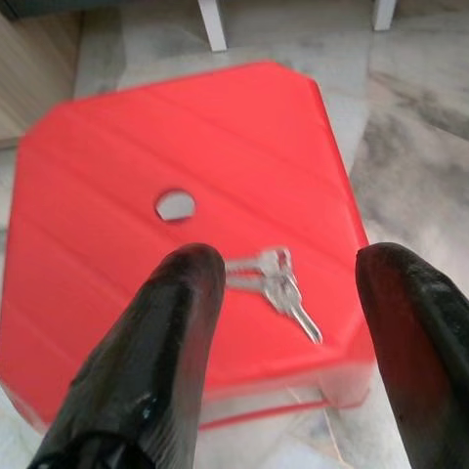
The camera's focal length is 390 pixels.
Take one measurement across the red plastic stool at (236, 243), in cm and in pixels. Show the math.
Real size ≈ 26.2 cm
Endpoints: (7, 260), (365, 235)
Apparent size = √((365 - 7)² + (260 - 235)²) = 359 px
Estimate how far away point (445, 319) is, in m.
0.063
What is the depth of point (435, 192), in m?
0.791
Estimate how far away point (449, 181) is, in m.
0.799
